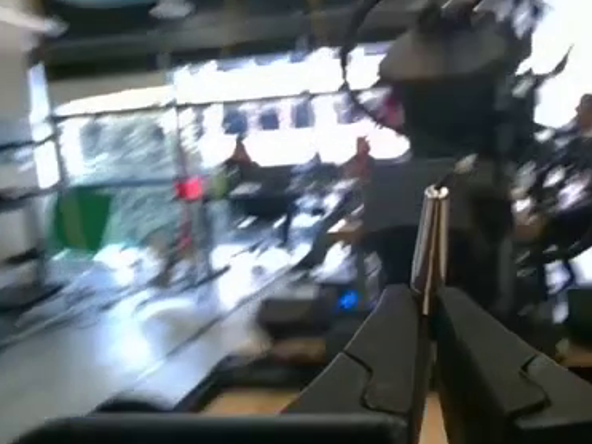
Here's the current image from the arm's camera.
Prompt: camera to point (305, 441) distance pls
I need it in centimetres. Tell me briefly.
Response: Its depth is about 4cm.

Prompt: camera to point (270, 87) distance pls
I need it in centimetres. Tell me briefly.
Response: Its depth is about 432cm.

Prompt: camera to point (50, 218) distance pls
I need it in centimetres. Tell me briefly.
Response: Its depth is about 437cm.

